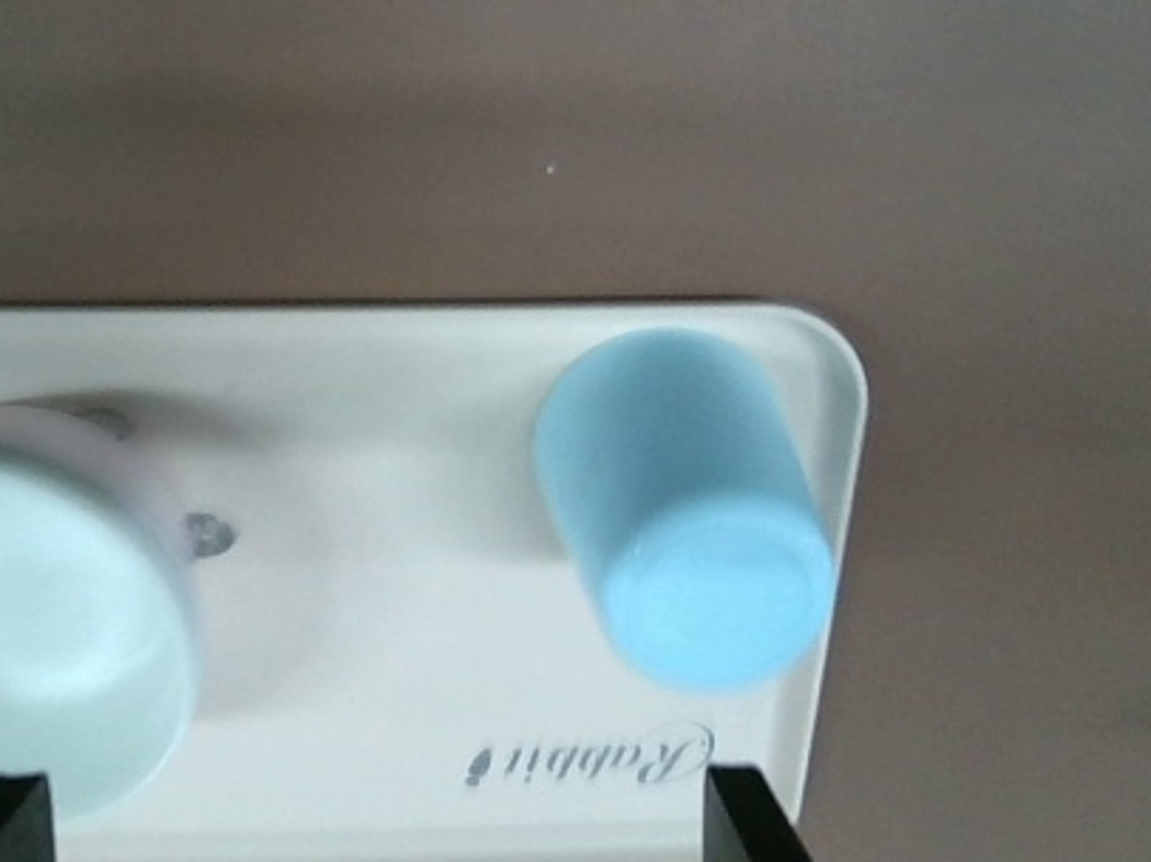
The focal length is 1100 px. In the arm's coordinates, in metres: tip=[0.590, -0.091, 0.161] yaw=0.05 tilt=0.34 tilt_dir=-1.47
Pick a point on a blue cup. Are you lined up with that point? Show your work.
Blue cup: at (676, 489)
Going straight down, the gripper lands at: (404, 349)
Error right in the image: about 0.063 m
Error up in the image: about -0.004 m
Image right, in the arm's axes = (cos(yaw), sin(yaw)) = (cos(0.05), sin(0.05)) = (0.999, 0.050)
Image up, in the arm's axes = (-sin(yaw), cos(yaw)) = (-0.050, 0.999)
Move = error right * image right + error up * image up = 0.063 * (0.999, 0.050) + (-0.004) * (-0.050, 0.999) = (0.063, -0.001) m
Goal = tip + move = (0.590, -0.091) + (0.063, -0.001) = (0.653, -0.092) m
Distance to move = sqrt(0.063^2 + (-0.001)^2) = 0.063 m
Lined up (within 0.02 m)? 0.063 >= 0.02, so no
